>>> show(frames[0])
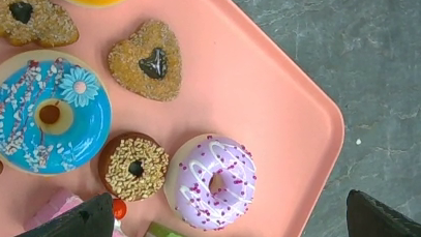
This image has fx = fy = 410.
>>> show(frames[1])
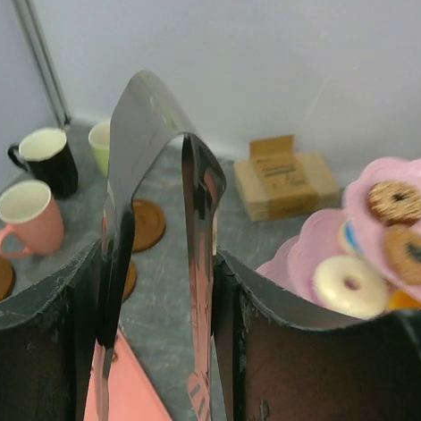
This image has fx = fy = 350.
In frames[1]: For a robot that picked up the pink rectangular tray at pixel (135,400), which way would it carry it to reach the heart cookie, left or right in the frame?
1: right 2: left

1

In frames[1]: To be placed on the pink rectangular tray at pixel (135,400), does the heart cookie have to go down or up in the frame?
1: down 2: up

1

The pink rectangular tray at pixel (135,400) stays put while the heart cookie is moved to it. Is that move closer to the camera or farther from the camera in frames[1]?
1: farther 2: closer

1

